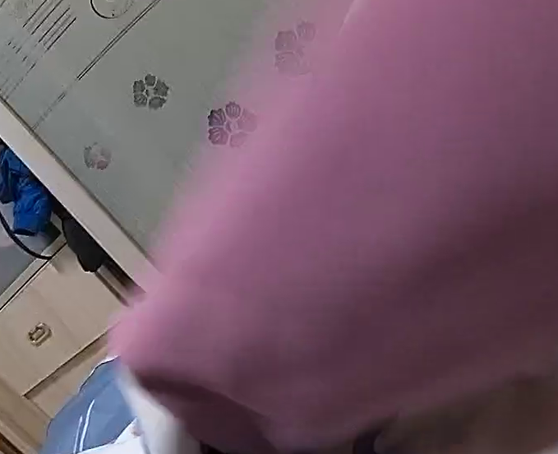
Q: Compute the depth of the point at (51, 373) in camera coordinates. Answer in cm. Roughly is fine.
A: 105 cm
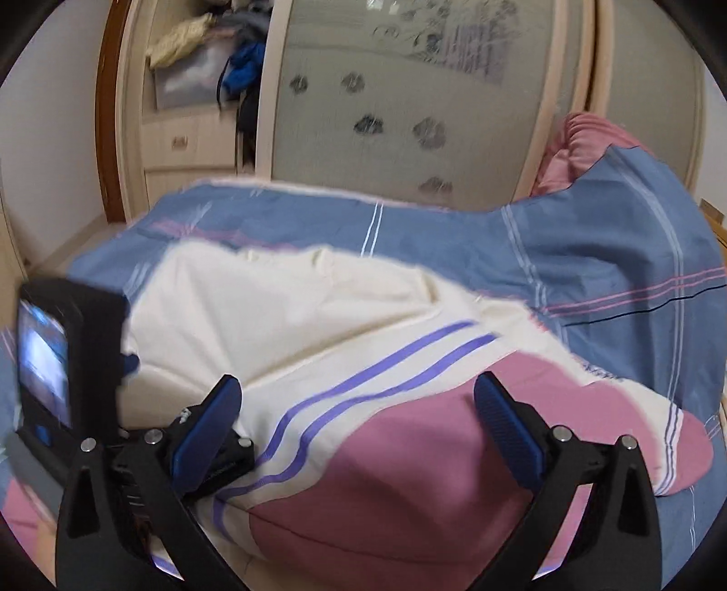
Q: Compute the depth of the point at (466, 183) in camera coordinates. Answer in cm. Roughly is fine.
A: 71 cm
